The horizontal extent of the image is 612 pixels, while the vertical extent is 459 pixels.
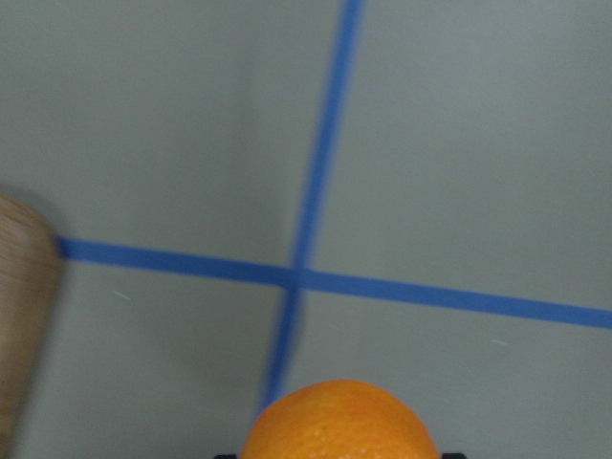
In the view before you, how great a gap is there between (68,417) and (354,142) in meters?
0.189

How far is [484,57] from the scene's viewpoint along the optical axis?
23.1cm

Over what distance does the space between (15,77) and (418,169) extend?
19.4 centimetres

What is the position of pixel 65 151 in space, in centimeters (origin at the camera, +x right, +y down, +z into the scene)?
(-11.1, -3.7, 20.4)

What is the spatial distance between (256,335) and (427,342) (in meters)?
0.088

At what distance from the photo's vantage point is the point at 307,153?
219mm

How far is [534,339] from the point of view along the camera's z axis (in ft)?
0.780

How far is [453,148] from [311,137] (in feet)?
0.244

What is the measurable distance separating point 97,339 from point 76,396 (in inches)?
1.09

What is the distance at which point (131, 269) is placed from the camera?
209 millimetres

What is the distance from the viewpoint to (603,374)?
0.800 feet

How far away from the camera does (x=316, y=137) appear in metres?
0.220

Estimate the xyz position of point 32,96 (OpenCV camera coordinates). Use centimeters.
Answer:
(-12.5, -6.2, 20.2)

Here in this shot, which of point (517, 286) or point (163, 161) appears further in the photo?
point (517, 286)

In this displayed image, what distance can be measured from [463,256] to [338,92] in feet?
0.346

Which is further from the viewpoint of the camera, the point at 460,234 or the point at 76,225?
the point at 460,234

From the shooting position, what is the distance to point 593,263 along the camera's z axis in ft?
0.792

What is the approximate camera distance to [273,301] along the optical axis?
0.718ft

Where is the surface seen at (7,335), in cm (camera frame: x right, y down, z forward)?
(-13.1, 4.5, 19.3)

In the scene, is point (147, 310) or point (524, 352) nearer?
point (147, 310)

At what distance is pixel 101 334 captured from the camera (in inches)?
8.18
